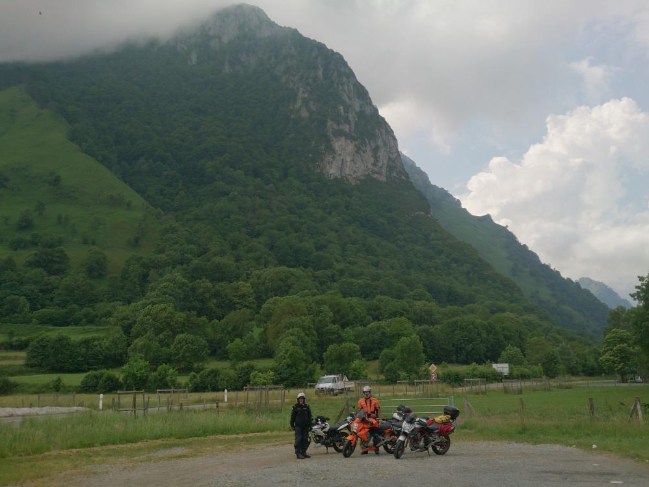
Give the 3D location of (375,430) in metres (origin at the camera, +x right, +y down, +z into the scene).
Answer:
(1.40, 5.15, 15.78)

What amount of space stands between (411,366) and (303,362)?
14.9 meters

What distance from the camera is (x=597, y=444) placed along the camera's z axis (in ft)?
52.1

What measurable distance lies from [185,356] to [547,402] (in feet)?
173

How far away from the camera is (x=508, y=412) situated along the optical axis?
28.6 m

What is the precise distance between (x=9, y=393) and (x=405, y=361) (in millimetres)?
45044

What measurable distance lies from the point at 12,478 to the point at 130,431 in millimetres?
8348

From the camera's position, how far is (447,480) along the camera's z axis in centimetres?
1122

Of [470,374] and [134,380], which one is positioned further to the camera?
[470,374]

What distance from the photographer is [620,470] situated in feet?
39.4

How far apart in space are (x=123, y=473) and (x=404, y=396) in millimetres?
31668

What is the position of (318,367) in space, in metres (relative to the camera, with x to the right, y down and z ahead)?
(-0.73, 16.28, 75.49)

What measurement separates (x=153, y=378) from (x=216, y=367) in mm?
24799

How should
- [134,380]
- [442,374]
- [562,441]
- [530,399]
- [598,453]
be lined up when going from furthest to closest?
[442,374], [134,380], [530,399], [562,441], [598,453]

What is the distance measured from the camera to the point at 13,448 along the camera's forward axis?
16.5 meters

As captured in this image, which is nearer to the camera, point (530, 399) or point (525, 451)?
point (525, 451)

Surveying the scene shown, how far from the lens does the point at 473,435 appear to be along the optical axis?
774 inches

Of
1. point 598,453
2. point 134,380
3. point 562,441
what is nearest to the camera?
point 598,453

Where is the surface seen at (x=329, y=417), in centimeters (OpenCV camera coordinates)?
(25, 881, 2907)

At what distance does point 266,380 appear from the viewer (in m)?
57.3

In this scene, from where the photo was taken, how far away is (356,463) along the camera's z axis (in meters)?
14.0

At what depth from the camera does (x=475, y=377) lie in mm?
74011

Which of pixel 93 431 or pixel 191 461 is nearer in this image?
pixel 191 461
